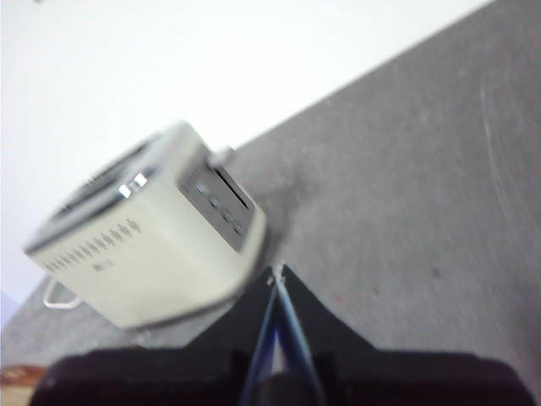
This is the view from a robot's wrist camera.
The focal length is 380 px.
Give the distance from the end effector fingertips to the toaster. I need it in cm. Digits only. 29.0
